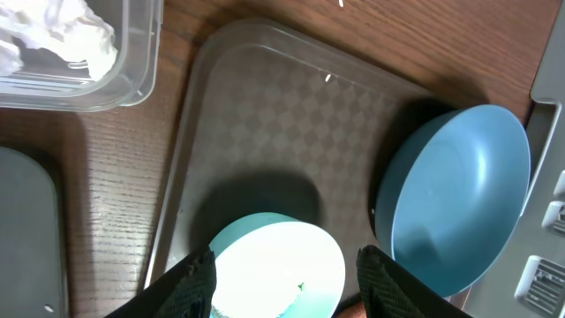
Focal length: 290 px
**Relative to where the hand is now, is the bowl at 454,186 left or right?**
right

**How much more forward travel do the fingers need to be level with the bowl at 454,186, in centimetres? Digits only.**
21.6

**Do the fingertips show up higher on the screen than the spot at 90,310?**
yes

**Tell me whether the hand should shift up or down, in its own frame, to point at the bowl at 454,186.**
down

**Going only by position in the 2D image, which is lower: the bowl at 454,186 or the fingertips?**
the fingertips

